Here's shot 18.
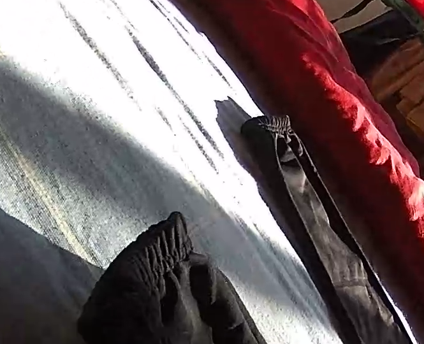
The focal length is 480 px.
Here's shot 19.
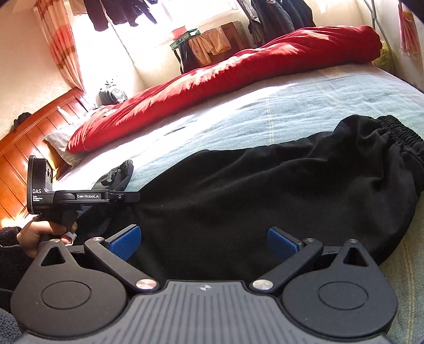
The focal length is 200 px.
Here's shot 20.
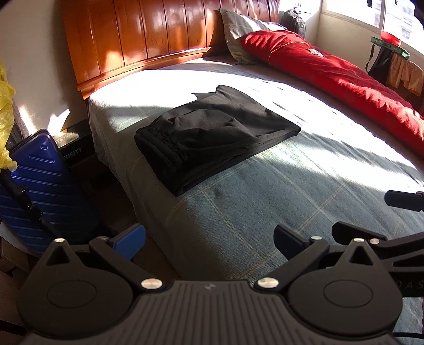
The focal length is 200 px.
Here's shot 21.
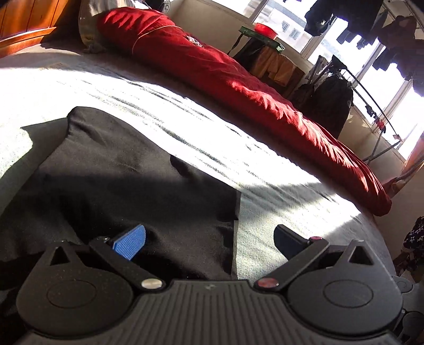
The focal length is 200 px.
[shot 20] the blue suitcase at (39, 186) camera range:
48.4 cm
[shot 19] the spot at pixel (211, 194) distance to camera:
25.8 cm
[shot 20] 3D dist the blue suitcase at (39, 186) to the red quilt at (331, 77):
118.8 cm
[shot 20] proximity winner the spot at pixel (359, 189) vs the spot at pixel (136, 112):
the spot at pixel (359, 189)
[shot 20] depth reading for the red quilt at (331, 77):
63.9 cm
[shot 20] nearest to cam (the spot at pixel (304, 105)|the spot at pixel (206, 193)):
the spot at pixel (206, 193)
